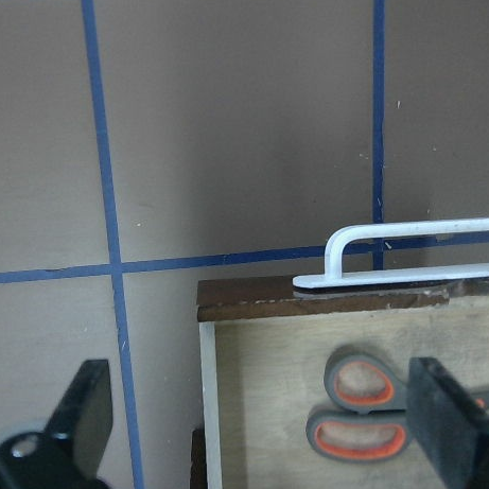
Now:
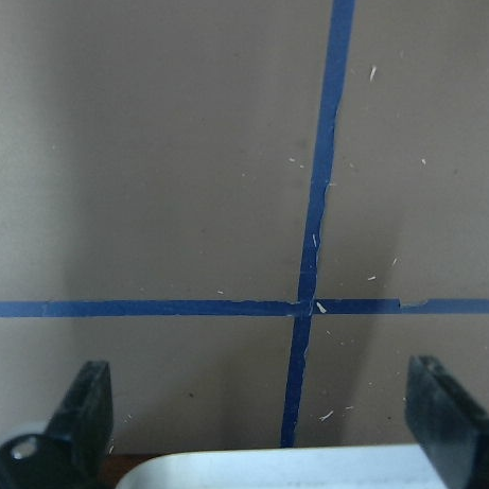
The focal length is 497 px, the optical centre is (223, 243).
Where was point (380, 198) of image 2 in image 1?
[413, 172]
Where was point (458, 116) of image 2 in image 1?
[449, 121]
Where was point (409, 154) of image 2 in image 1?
[425, 145]
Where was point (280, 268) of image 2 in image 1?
[361, 221]
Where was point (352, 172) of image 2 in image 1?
[395, 158]
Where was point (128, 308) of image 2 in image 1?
[273, 254]
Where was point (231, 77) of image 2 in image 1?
[324, 113]
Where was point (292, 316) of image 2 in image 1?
[371, 252]
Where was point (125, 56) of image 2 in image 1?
[269, 108]
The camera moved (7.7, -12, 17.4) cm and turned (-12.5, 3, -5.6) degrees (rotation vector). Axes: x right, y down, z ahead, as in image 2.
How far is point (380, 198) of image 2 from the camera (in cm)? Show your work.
In image 1: (413, 172)
Lens distortion: small
Without the rotation = (413, 172) rotated by (12.5, -3, 5.6) degrees = (404, 77)
Parallax in y = 77 - 198 = -121 px
Pixels from centre = 77 - 243 = -166 px
Depth = (focal length * move down - pixels from centre * move ahead) / parallax = (497 * (-12) - (-166) * 17.4) / (-121) = (-5964 - (-2888.4)) / (-121) = -3075.6 / (-121) = 25.4 cm
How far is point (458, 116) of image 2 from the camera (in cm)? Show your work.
In image 1: (449, 121)
Lens distortion: small
Without the rotation = (449, 121) rotated by (12.5, -3, 5.6) degrees = (451, 26)
Parallax in y = 26 - 116 = -90 px
Pixels from centre = 26 - 243 = -217 px
Depth = (focal length * move down - pixels from centre * move ahead) / parallax = (497 * (-12) - (-217) * 17.4) / (-90) = (-5964 - (-3775.8)) / (-90) = -2188.2 / (-90) = 24.3 cm
